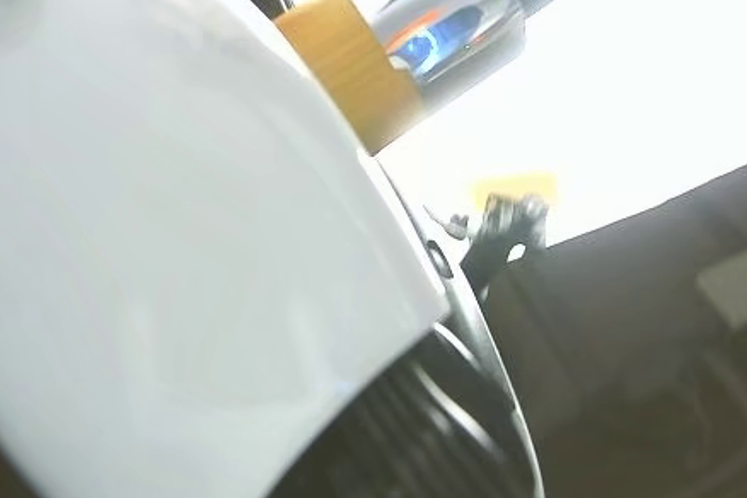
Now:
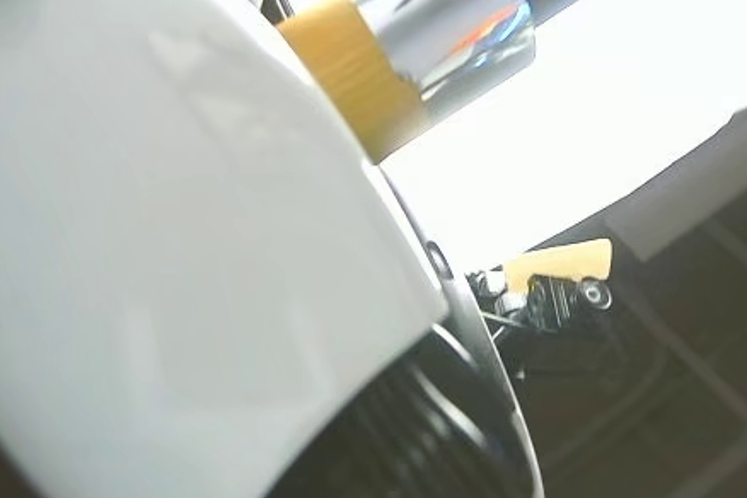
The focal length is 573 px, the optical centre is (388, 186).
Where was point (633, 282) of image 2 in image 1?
[721, 351]
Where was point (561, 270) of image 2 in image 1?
[515, 197]
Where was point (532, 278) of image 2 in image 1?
[490, 204]
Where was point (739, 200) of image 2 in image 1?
out of view
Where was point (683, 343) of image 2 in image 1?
out of view
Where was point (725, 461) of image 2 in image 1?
out of view
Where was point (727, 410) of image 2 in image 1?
out of view
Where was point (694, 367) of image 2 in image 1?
out of view
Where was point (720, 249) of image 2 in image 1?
out of view
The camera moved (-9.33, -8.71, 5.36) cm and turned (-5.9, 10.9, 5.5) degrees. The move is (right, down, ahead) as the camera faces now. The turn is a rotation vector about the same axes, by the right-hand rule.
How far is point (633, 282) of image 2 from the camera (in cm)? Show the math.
In image 1: (721, 351)
Lens distortion: too large to triangulate
Estimated depth ≈ 199.2 cm
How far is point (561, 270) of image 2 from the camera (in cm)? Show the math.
In image 1: (515, 197)
Lens distortion: small
Without the rotation = (515, 197) rotated by (5.9, -10.9, -5.5) degrees = (402, 131)
Parallax in x = 402 - 561 = -159 px
Pixels from centre = 402 - 388 = 14 px
Depth = (focal length × move right - pixels from centre × move ahead) / parallax = (573 × (-9.33) - 14 × 5.36) / (-159) = (-5346.09 - 75.04) / (-159) = -5421.13 / (-159) = 34.1 cm
